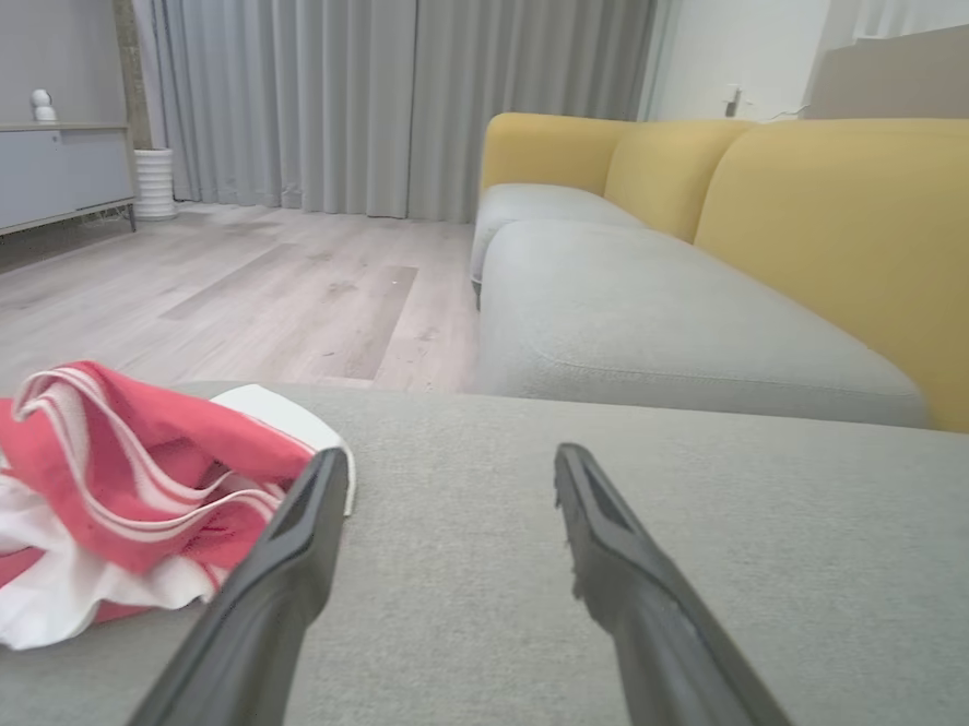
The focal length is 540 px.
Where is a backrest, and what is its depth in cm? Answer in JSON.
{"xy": [945, 230], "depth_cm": 72.8}
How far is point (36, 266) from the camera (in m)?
2.04
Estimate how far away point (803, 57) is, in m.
1.62
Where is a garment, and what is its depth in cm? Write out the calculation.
Pixel: (115, 522)
Opposite edges: (64, 366), (139, 611)
Size in pixels = √((139 - 64)² + (611 - 366)²) = 256 px
Actual size ≈ 11.5 cm
Depth = focal length × actual size / size in pixels = 540 × 11.5 / 256 = 24.3 cm
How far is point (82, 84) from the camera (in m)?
2.68
